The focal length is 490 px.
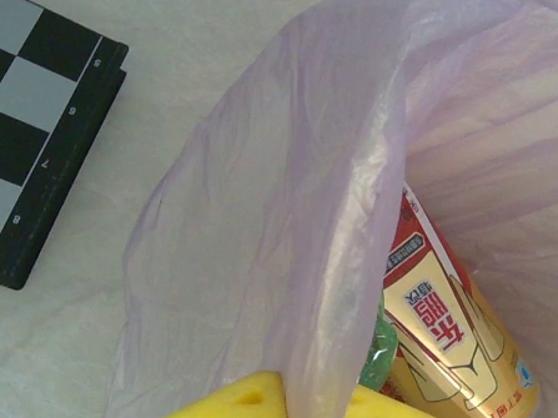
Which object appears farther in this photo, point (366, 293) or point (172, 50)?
point (172, 50)

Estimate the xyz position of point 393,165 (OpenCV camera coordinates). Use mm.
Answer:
(18, -7, 77)

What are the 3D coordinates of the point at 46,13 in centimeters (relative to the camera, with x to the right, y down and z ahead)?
(-15.7, -13.3, 33.6)

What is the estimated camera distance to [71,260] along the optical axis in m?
0.346

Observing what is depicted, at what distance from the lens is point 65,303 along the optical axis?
339 mm

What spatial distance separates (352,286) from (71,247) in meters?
0.318

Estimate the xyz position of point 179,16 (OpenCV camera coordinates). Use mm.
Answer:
(-83, -161, 413)

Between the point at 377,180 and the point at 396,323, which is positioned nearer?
the point at 377,180

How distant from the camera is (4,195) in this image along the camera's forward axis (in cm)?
30.4

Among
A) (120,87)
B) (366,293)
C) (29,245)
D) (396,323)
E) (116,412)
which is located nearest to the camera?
(366,293)

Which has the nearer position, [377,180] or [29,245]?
[377,180]

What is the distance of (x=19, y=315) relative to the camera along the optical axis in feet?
1.077

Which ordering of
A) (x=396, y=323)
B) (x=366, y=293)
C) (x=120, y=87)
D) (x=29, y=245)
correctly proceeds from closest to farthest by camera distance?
(x=366, y=293)
(x=396, y=323)
(x=29, y=245)
(x=120, y=87)

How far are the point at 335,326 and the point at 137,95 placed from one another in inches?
13.99

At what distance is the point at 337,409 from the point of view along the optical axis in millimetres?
71

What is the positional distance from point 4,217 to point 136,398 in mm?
145

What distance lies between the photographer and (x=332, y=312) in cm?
6.9

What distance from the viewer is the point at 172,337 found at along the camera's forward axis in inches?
13.61

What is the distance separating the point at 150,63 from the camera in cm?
39.6

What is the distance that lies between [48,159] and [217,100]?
5.72 inches

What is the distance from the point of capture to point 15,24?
0.328 meters

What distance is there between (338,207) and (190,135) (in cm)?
33.0

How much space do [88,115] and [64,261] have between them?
4.04 inches
